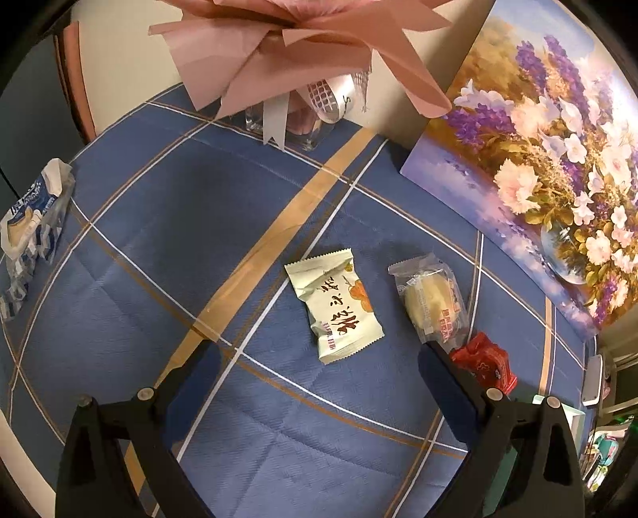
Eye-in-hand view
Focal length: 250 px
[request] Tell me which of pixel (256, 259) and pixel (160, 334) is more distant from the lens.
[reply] Pixel (256, 259)
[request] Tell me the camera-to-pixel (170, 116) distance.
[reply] 11.4 inches
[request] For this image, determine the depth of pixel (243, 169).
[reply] 10.3 inches
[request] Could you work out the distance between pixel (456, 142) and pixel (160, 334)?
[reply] 15.3 inches
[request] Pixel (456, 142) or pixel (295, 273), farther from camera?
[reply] Pixel (456, 142)
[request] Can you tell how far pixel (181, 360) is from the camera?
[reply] 6.6 inches
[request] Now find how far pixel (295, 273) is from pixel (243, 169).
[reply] 6.0 inches
